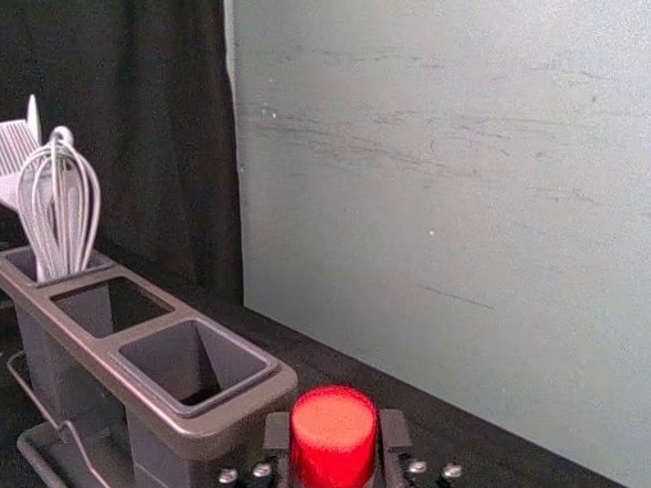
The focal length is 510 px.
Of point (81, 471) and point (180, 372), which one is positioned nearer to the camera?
point (180, 372)

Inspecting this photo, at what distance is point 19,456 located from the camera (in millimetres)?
368

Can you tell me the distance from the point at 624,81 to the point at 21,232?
88.3 cm

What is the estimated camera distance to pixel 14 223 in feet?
2.72

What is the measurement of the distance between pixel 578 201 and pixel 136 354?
572 mm

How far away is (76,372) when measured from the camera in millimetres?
316

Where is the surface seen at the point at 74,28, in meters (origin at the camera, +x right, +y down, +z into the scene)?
(-0.397, -0.341, 0.774)

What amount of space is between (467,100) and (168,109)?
1.709 ft

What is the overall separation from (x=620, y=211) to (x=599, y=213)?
0.075ft

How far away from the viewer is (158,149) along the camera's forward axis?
3.007ft

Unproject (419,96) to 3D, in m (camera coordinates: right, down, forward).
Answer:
(0.132, -0.208, 0.719)

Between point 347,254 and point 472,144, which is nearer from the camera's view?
point 472,144

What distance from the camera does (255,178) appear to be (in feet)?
3.17

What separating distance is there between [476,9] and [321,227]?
1.378ft

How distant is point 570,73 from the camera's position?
0.60 meters

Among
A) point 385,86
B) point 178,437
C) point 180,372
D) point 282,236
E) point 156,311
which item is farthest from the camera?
point 282,236

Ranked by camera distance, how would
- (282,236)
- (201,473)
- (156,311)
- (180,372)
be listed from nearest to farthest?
1. (201,473)
2. (180,372)
3. (156,311)
4. (282,236)

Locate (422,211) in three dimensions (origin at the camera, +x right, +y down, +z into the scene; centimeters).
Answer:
(14.5, -4.8, 76.8)

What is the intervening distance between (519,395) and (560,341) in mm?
114

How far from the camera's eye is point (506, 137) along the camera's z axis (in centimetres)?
66.2

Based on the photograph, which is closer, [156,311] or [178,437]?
[178,437]

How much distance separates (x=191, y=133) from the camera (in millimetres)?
922

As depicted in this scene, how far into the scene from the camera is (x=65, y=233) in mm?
304
